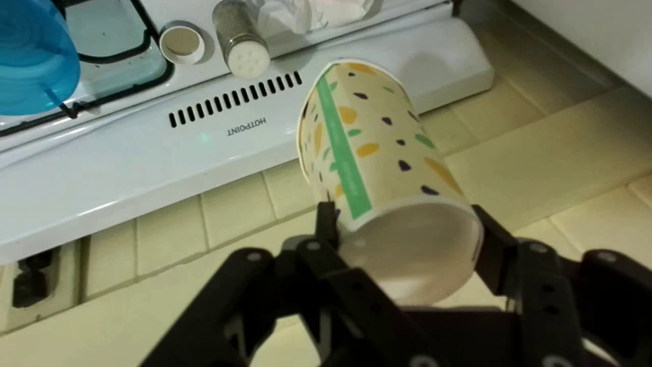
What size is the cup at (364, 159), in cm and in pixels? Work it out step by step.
Physical size ≈ 12.9 cm
Opposite edges: (317, 77), (444, 297)
Apparent size = √((444 − 317)² + (297 − 77)²) = 254 px
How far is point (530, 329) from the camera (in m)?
0.078
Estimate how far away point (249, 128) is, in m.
0.423
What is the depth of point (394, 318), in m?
0.082
